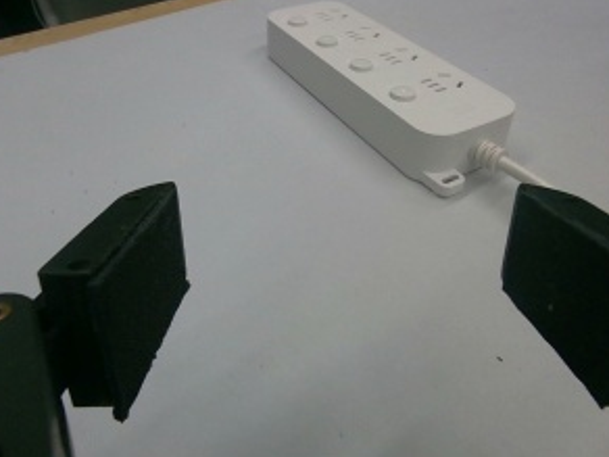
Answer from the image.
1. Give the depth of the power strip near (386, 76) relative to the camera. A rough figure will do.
0.27 m
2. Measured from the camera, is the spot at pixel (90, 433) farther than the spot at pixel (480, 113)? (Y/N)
N
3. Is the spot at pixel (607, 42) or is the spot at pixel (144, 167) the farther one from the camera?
The spot at pixel (607, 42)
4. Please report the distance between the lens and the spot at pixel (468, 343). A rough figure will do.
0.18 m
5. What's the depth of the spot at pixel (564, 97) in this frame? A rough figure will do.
0.31 m
